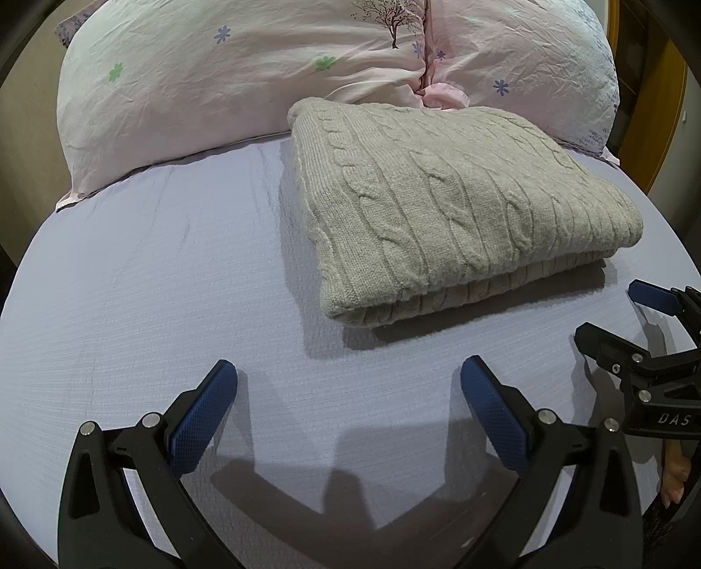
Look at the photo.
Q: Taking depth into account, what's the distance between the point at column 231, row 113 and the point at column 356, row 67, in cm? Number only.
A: 14.0
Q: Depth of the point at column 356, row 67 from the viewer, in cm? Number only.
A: 21.7
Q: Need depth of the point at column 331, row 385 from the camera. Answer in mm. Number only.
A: 107
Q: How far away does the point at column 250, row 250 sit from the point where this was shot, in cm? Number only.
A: 14.8
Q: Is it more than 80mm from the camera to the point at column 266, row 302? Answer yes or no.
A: Yes.
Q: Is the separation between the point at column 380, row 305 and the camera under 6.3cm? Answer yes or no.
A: No.
